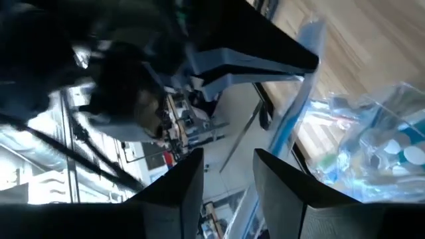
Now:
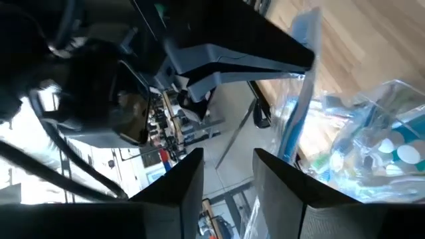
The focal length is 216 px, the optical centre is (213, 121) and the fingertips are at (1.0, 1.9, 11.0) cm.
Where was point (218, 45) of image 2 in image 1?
[231, 49]
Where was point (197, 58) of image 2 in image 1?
[213, 60]
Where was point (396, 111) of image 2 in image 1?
[402, 113]
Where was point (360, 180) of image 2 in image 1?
[367, 179]
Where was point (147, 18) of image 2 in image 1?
[172, 24]
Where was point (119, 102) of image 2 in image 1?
[141, 99]
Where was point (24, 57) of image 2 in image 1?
[58, 57]
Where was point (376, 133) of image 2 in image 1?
[383, 133]
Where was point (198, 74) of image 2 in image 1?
[213, 75]
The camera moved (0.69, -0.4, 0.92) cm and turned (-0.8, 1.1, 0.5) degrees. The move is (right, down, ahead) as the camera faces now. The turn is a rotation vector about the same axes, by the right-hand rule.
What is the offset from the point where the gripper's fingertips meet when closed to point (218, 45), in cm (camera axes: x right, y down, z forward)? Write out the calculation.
In image 1: (231, 49)
Lens distortion: small
Without the rotation = (231, 49) rotated by (0.8, -1.1, -0.5) degrees = (226, 46)
Disparity in x = 226 - 218 = 8 px, too small to triangulate
Depth by eye ≈ 11.4 cm
Right of the camera = (x - centre x) × depth / focal length = (218 - 213) × 11.4 / 216 = 0.3 cm
Down from the camera = (y - centre y) × depth / focal length = (45 - 121) × 11.4 / 216 = -4.0 cm
Offset = (right, down, depth) - fingertips = (0.3, -4.0, 11.4) - (1.0, 1.9, 11.0) = (-0.7, -5.9, 0.4) cm
Would closing now pinch that exact spot? no
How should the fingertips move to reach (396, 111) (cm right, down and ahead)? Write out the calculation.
In image 1: (402, 113)
Lens distortion: small
Without the rotation = (402, 113) rotated by (0.8, -1.1, -0.5) degrees = (395, 109)
Disparity in y = 109 - 111 = -2 px, too small to triangulate
Depth by eye ≈ 25.7 cm
Right of the camera ≈ 22.1 cm
Down from the camera ≈ -1.2 cm
Offset = (right, down, depth) - fingertips = (22.1, -1.2, 25.7) - (1.0, 1.9, 11.0) = (21.1, -3.1, 14.7) cm
Would closing now pinch that exact spot? no
